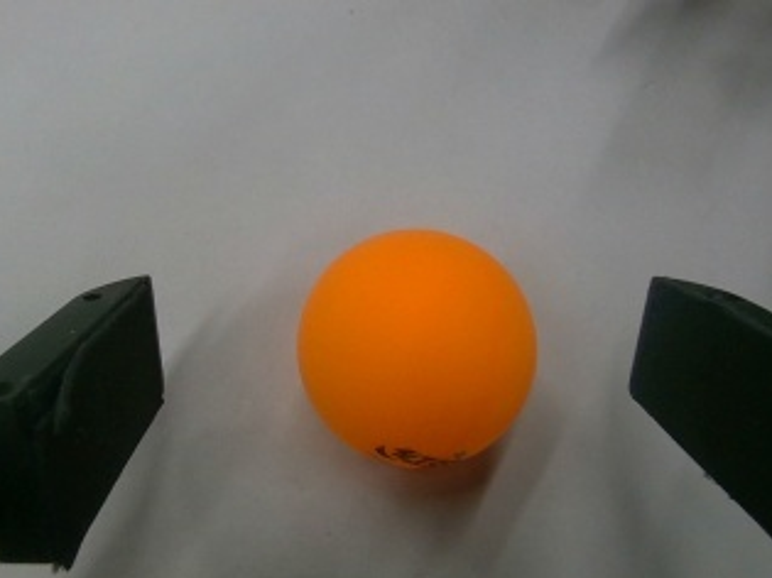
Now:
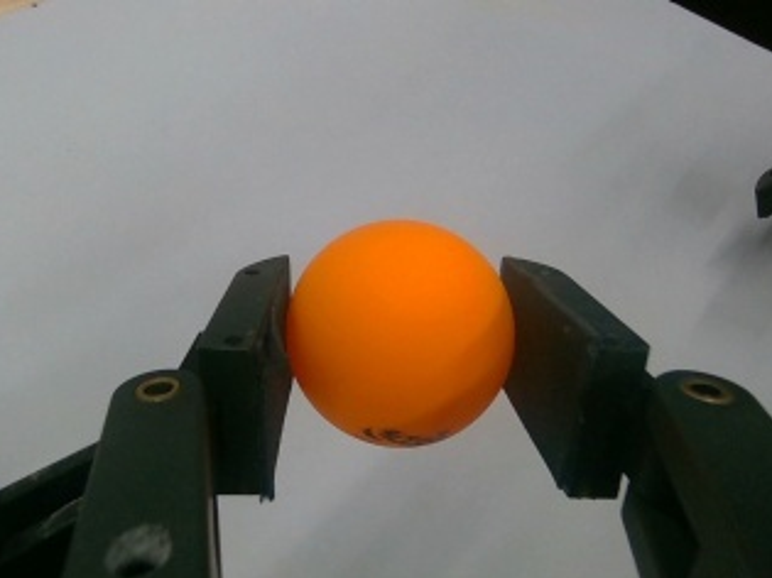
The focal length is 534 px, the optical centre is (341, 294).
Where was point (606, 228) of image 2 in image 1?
[410, 33]
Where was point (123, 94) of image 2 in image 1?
out of view
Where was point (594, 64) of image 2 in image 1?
out of view
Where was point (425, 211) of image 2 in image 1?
[50, 69]
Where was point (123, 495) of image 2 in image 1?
on the gripper
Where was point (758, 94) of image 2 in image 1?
out of view
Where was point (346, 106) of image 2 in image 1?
out of view
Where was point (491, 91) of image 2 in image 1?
out of view
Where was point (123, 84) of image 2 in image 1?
out of view
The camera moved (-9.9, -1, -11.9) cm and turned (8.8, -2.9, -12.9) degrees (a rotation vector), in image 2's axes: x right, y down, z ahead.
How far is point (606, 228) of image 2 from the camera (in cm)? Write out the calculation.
In image 1: (410, 33)
Lens distortion: small
With the camera's turn undone = (410, 33) rotated by (-8.8, 2.9, 12.9) degrees = (478, 149)
Disparity in x = 478 - 606 = -128 px
Pixels from centre = 478 - 341 = 137 px
Depth = (focal length * move right - pixels from centre * move ahead) / disparity = (534 * (-9.9) - 137 * (-11.9)) / (-128) = (-5286.6 - (-1630.3)) / (-128) = -3656.3 / (-128) = 28.6 cm
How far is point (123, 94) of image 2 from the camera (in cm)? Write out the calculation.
In image 1: out of view, so can't triangulate
Depth by eye: about 28.5 cm
